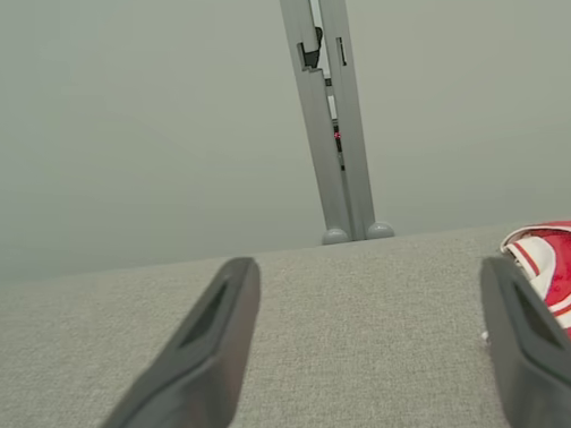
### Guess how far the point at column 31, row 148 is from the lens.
812 millimeters

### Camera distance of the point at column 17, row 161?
823 millimeters

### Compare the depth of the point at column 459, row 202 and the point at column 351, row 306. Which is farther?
The point at column 459, row 202

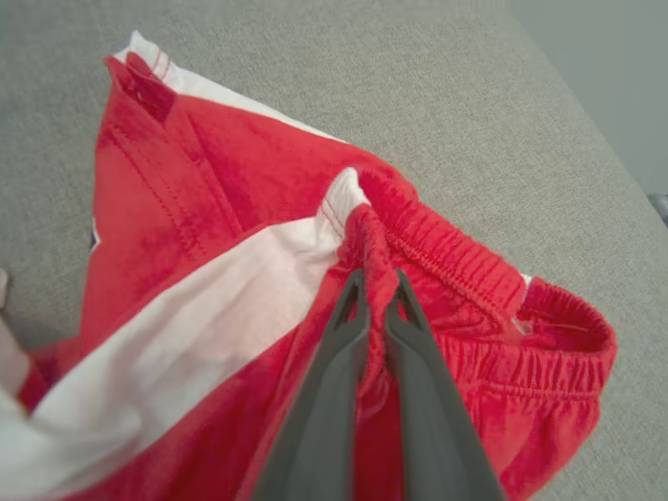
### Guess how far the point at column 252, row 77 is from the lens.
175 millimeters

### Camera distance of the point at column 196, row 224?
129 millimeters

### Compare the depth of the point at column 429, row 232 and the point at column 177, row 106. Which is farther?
The point at column 177, row 106

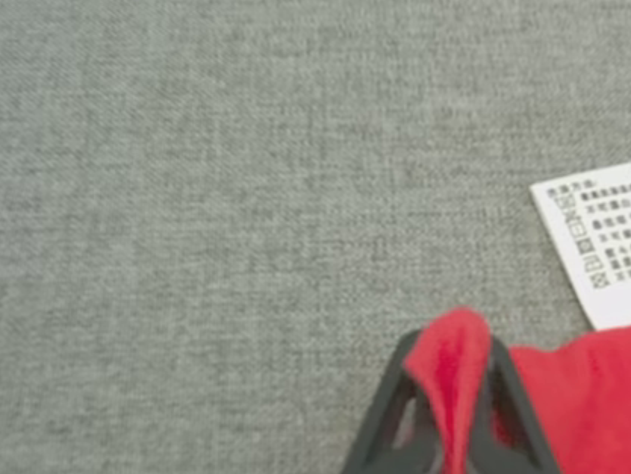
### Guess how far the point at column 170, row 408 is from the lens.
107 millimeters

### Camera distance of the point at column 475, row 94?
135 millimeters

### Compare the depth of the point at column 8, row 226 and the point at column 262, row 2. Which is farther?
The point at column 262, row 2

